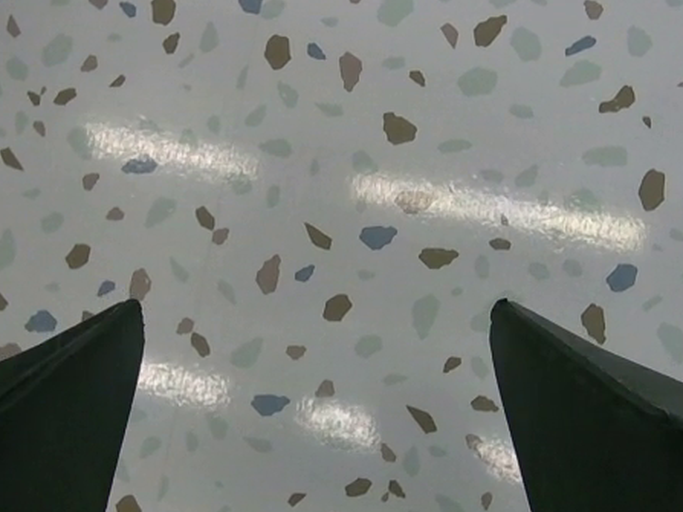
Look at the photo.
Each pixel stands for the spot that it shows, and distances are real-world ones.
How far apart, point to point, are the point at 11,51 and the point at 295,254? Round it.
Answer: about 0.20 meters
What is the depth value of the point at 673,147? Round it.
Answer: about 0.30 meters
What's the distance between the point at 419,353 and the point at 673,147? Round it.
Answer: about 0.16 meters
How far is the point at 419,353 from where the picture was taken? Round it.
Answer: about 0.30 meters
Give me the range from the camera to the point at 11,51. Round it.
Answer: about 0.33 meters
